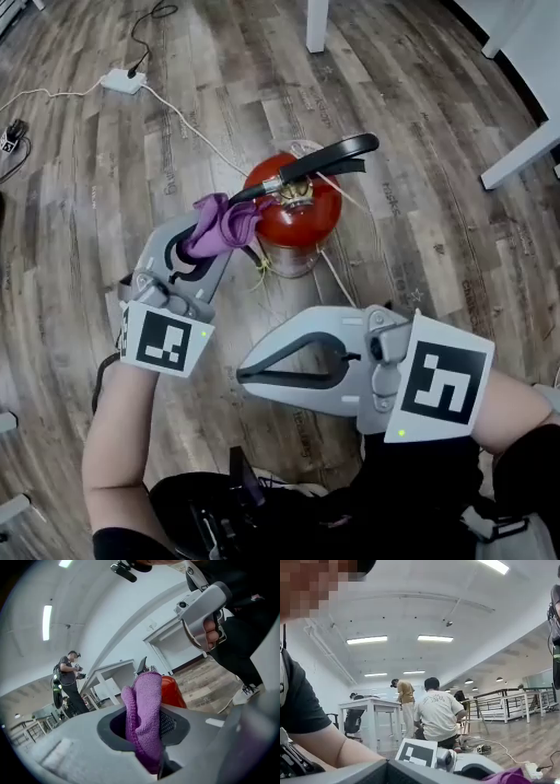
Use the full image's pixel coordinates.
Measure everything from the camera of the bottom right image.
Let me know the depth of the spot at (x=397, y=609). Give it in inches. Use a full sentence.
The depth of the spot at (x=397, y=609) is 136.8 in.
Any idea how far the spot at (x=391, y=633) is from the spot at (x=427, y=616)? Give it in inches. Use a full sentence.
Between the spot at (x=391, y=633) and the spot at (x=427, y=616), the distance is 56.0 in.
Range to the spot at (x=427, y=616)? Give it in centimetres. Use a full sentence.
The depth of the spot at (x=427, y=616) is 396.7 cm.
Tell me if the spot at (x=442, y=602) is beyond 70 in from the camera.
yes
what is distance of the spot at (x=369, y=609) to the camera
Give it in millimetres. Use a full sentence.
In camera coordinates, the spot at (x=369, y=609) has a depth of 3203 mm.
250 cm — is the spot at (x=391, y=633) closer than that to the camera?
no
